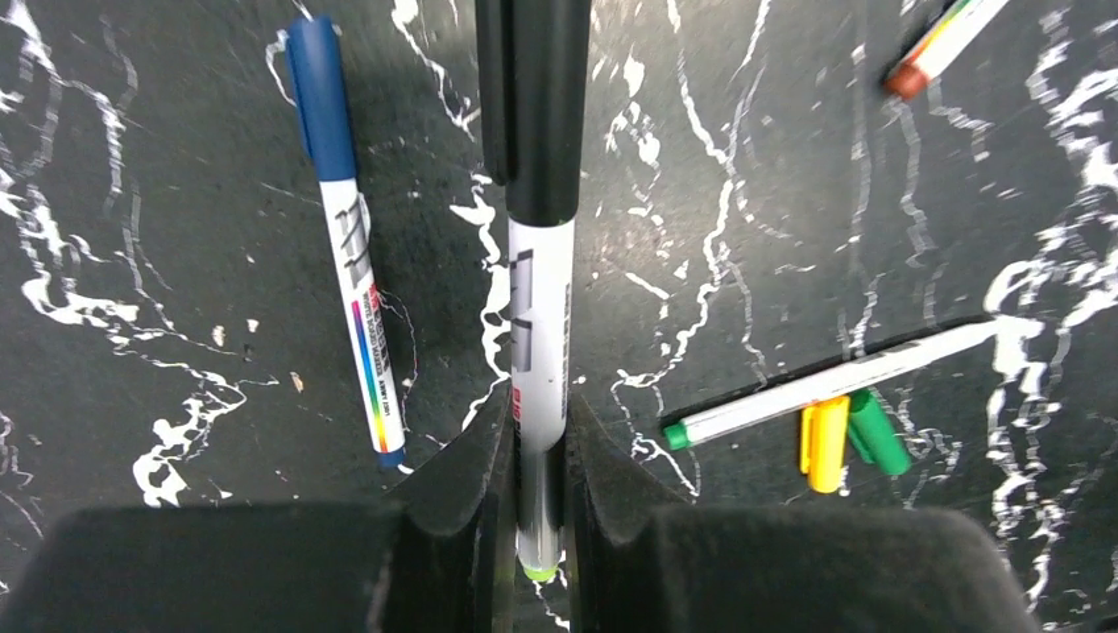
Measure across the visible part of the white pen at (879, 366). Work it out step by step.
Physical span ≈ 12.9 cm
Opposite edges: (667, 438), (996, 327)
Span in pixels = √((996 - 667)² + (438 - 327)²) = 347 px
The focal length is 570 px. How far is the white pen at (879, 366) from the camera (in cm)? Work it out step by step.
Depth = focal length × physical span / span in pixels = 570 × 12.9 / 347 = 21.2 cm
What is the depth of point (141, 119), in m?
0.158
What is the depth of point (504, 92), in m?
0.077
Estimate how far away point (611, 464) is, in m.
0.088
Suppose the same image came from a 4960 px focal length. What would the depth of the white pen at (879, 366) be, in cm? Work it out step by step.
Depth = focal length × physical span / span in pixels = 4960 × 12.9 / 347 = 184.4 cm
